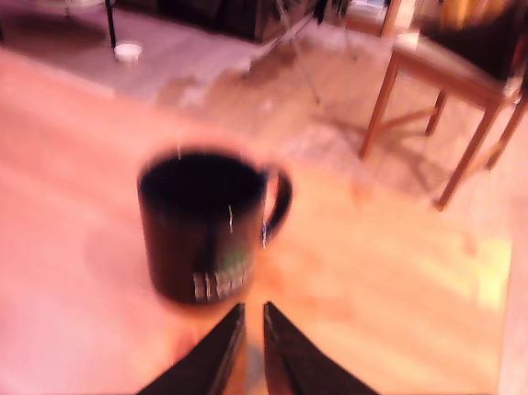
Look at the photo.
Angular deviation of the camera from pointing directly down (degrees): 49
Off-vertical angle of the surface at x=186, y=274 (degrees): 1
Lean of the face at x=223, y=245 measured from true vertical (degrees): 1
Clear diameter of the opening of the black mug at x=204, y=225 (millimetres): 76
